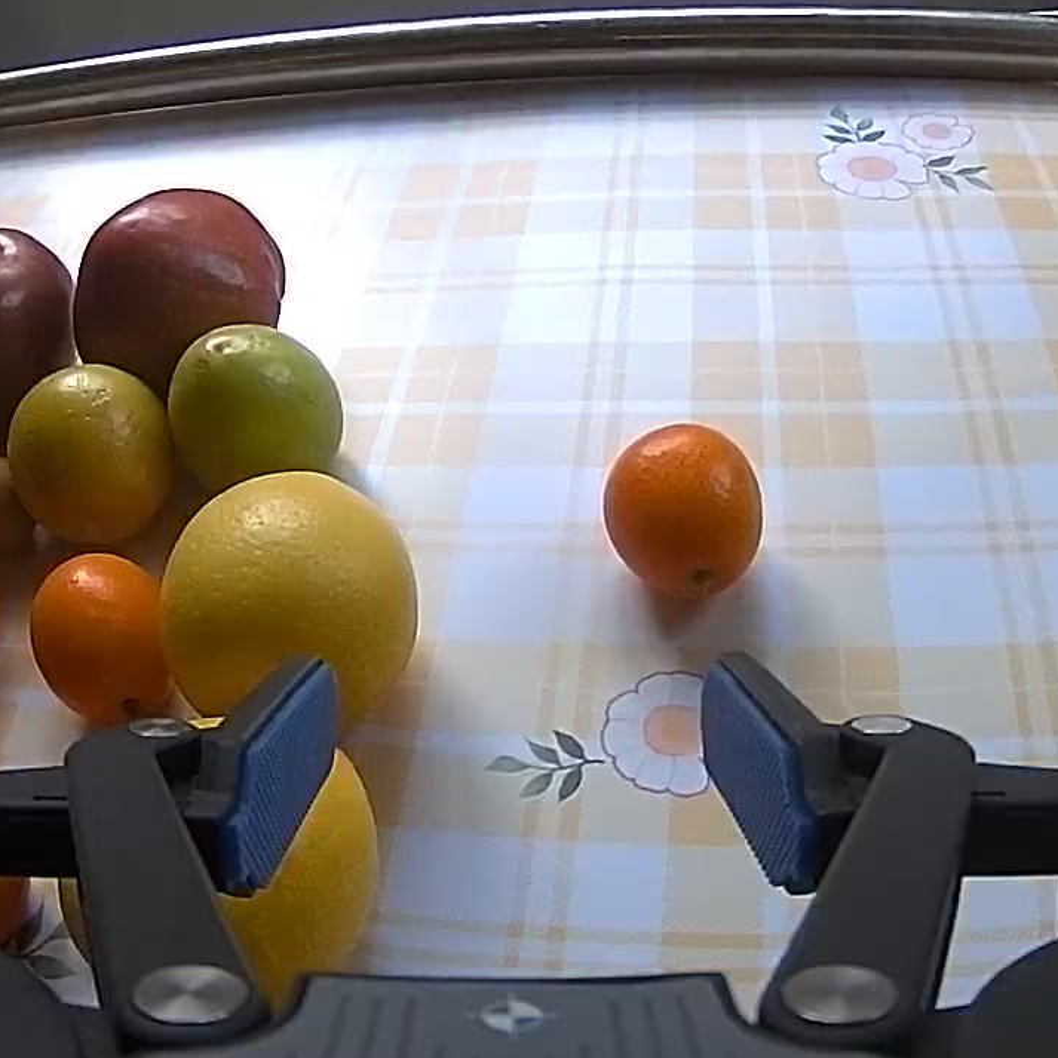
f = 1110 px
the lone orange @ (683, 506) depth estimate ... 238 millimetres
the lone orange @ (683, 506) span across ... 37 millimetres
